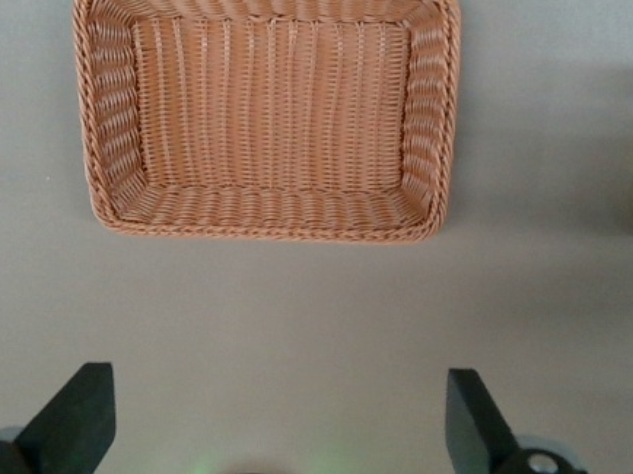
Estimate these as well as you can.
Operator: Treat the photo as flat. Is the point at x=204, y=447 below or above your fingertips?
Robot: Below.
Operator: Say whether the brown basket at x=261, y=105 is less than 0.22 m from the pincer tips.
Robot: No.
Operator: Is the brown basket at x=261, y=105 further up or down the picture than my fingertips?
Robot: Up.
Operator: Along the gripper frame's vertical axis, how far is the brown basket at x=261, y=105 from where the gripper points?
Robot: Up: 0.107 m.
